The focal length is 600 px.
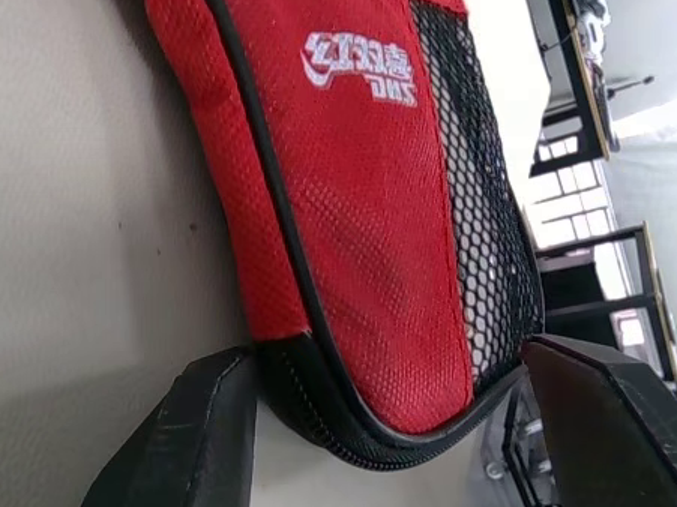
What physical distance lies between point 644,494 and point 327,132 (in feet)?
0.260

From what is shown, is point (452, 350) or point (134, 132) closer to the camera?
point (134, 132)

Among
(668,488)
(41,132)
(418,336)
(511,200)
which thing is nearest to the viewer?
(668,488)

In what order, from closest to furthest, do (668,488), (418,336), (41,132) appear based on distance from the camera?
(668,488) < (41,132) < (418,336)

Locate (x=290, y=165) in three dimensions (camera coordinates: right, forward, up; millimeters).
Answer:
(-8, 103, 15)

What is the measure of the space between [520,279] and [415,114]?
0.068m

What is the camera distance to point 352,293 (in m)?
0.109

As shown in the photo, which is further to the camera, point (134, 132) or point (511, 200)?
point (511, 200)

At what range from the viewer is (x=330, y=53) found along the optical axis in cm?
12.3

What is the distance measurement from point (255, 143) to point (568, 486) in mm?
74

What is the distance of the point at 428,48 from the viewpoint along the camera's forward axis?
172mm

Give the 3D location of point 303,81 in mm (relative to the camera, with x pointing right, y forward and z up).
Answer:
(-6, 112, 31)

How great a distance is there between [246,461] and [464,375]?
6.7 cm

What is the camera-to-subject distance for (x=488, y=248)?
172 mm

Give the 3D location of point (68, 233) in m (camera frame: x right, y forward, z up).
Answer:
(-0.039, 0.086, 0.003)

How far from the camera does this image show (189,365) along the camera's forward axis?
92 millimetres

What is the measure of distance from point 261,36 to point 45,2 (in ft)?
0.110

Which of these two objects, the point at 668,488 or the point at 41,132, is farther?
the point at 41,132

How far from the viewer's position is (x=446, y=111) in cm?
17.2

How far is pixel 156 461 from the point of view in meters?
0.070

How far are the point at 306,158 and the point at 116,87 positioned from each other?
33 millimetres

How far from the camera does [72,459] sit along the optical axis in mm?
77

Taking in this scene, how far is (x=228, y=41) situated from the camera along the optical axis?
98mm
